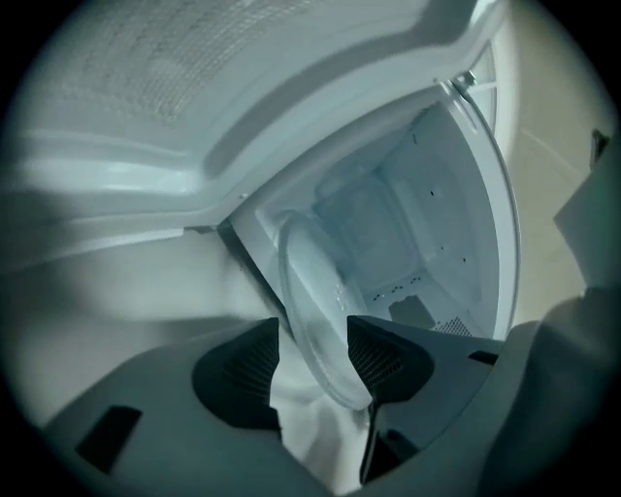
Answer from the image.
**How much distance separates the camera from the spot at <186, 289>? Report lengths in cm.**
roughly 8.4 cm

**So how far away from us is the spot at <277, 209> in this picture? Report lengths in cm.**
roughly 14.0 cm

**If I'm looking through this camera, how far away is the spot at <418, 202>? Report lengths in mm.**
roughly 225 mm

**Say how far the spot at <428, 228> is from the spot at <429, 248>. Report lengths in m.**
roughly 0.052 m

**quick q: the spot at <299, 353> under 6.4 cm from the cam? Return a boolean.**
false

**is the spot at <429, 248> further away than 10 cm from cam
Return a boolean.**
true

